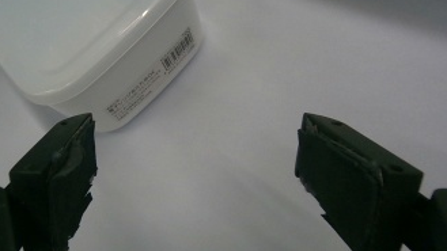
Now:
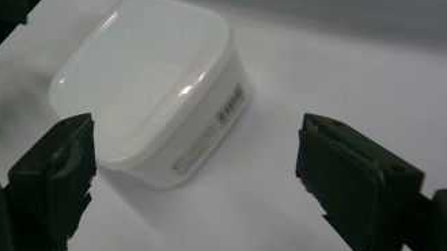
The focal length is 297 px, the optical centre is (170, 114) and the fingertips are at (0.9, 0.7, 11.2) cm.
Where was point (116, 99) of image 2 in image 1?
[50, 27]
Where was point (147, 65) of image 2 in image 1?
out of view
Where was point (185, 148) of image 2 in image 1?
[124, 91]
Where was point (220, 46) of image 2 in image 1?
out of view
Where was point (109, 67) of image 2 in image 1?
out of view
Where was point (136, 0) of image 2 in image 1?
out of view
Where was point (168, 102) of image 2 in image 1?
[106, 37]
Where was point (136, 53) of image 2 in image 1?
out of view
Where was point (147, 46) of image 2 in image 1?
out of view
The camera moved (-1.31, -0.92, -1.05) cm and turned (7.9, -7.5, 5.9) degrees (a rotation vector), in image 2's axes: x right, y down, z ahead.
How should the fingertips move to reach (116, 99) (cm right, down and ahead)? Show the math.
Match in image 1: (50, 27)
Lens distortion: small
Without the rotation = (50, 27) rotated by (-7.9, 7.5, -5.9) degrees = (90, 83)
Parallax in x = 90 - 116 = -26 px
Pixels from centre = 90 - 170 = -80 px
Depth = (focal length * move right - pixels from centre * move ahead) / parallax = (297 * (-1.31) - (-80) * (-1.05)) / (-26) = (-389.07 - 84) / (-26) = -473.07 / (-26) = 18.2 cm
Right of the camera = (x - centre x) * depth / focal length = (116 - 170) * 18.2 / 297 = -3.3 cm
Down from the camera = (y - centre y) * depth / focal length = (99 - 114) * 18.2 / 297 = -0.9 cm
Offset = (right, down, depth) - fingertips = (-3.3, -0.9, 18.2) - (0.9, 0.7, 11.2) = (-4.2, -1.6, 7.0) cm
Between the fingers? no
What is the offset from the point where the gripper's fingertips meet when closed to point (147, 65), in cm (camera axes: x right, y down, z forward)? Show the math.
Match in image 1: out of view, so can't triangulate
Estimated depth: about 18.2 cm
Right of the camera = (x - centre x) * depth / focal length = (147 - 170) * 18.2 / 297 = -1.4 cm
Down from the camera = (y - centre y) * depth / focal length = (65 - 114) * 18.2 / 297 = -3.0 cm
Offset = (right, down, depth) - fingertips = (-1.4, -3.0, 18.2) - (0.9, 0.7, 11.2) = (-2.3, -3.7, 7.0) cm
Between the fingers? no
